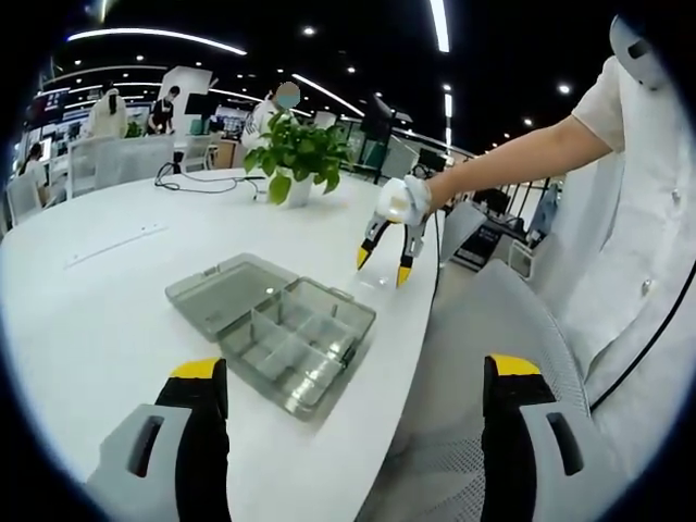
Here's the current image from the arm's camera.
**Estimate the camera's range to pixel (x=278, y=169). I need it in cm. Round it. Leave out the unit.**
64

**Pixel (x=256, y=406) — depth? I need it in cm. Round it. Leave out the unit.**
17

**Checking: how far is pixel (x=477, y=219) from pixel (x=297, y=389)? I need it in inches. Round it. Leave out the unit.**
47

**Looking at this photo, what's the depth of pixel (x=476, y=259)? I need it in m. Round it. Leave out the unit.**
2.90

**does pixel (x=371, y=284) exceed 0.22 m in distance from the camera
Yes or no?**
Yes

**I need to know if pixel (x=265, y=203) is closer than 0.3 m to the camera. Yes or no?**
No

